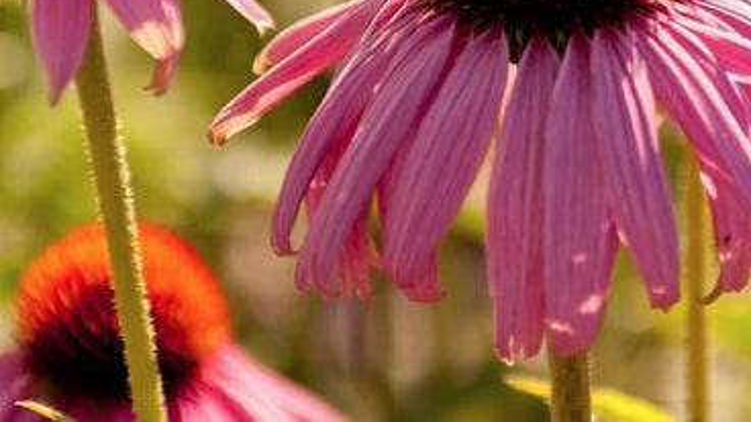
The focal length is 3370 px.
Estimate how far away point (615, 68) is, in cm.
41.9
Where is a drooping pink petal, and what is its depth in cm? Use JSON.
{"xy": [576, 211], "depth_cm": 40.1}
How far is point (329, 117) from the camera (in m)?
0.428
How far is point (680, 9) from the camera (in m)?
0.437
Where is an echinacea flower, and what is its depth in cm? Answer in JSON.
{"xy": [560, 86], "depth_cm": 41.5}
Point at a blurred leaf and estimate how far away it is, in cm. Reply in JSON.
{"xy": [601, 402], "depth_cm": 44.8}
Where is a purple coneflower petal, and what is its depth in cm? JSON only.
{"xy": [521, 206], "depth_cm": 40.5}
